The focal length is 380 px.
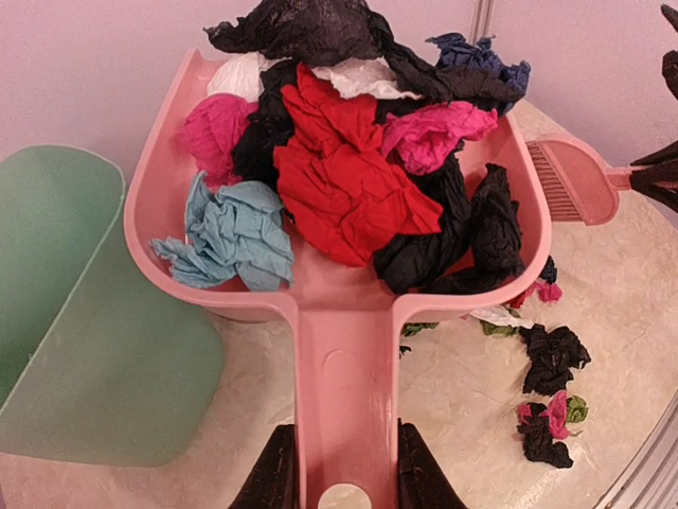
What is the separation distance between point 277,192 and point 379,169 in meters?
0.034

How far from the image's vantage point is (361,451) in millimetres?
77

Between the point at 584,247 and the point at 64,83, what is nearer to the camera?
the point at 64,83

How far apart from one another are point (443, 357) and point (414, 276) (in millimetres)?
315

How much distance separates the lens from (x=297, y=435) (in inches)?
3.01

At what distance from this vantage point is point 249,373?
1.278 ft

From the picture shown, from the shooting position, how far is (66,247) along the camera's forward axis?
1.040ft

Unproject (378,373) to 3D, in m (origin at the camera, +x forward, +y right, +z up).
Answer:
(0.083, 0.009, -0.027)

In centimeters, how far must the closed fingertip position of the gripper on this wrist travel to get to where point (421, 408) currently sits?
29.9

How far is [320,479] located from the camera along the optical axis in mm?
75

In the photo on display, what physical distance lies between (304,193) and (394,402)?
6.0 centimetres

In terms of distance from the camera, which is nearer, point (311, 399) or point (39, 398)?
point (311, 399)

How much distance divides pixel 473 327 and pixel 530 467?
0.174 meters

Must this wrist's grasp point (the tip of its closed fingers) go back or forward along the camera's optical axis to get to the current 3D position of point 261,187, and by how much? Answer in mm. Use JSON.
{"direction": "forward", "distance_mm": 20}

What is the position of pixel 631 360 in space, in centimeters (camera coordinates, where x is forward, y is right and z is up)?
(36.3, 37.2, -13.4)

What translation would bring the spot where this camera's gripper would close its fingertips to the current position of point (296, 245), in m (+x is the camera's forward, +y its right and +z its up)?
(0.037, -0.017, 0.054)

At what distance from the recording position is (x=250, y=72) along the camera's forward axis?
0.435ft

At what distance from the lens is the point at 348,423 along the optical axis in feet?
0.263

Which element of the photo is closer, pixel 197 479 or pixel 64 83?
pixel 197 479

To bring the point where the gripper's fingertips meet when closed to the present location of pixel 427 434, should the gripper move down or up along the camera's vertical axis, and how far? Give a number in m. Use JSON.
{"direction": "down", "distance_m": 0.132}

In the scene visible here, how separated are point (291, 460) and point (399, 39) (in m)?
0.744

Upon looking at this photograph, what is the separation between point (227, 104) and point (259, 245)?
0.056m

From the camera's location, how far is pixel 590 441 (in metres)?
0.318

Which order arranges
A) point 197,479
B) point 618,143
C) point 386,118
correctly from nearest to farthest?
point 386,118 < point 197,479 < point 618,143

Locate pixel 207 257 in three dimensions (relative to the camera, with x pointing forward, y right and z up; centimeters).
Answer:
(10.8, -4.0, -0.1)

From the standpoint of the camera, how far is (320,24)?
109 mm

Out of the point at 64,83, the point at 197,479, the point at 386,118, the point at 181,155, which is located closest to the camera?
the point at 386,118
